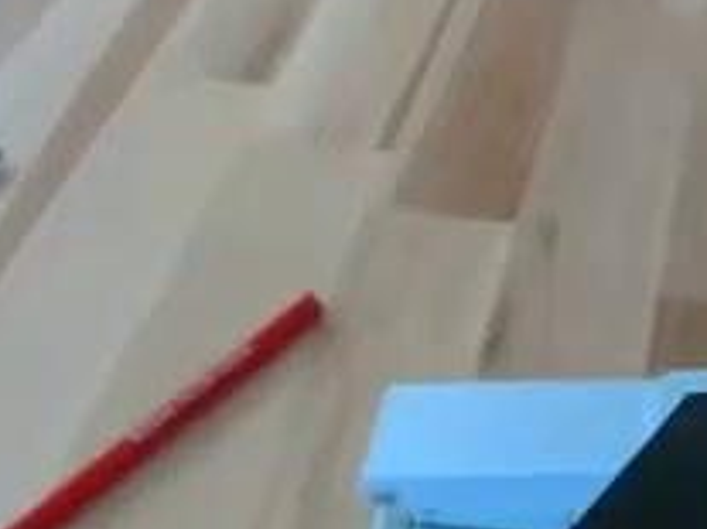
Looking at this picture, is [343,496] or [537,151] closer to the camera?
[343,496]

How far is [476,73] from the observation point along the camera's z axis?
36.7 centimetres

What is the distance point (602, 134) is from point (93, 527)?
17.9 centimetres

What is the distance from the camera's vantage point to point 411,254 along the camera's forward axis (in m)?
0.319

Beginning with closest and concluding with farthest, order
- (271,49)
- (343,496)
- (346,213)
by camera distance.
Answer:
(343,496) < (346,213) < (271,49)

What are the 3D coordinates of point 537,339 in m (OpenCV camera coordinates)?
(0.049, 0.020, 0.292)

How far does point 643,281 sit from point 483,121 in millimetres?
82

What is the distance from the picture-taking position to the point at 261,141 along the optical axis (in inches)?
14.08

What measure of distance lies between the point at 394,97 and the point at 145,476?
0.145 meters

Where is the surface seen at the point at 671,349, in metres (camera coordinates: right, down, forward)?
(0.083, 0.023, 0.283)

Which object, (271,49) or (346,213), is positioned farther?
(271,49)

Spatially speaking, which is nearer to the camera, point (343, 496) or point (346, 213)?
point (343, 496)

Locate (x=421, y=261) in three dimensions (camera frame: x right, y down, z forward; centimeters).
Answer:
(2.0, -0.1, 31.6)

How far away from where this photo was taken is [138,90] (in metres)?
0.381

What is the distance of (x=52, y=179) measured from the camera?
0.358 metres

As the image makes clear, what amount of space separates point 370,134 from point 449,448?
0.146 meters

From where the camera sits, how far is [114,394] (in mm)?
301

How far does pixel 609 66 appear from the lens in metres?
0.362

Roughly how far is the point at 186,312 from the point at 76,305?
0.029m

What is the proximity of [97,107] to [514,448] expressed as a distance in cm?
20.7

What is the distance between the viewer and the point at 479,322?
0.978ft

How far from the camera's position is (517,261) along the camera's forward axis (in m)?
0.311

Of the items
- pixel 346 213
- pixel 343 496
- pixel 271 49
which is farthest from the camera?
pixel 271 49
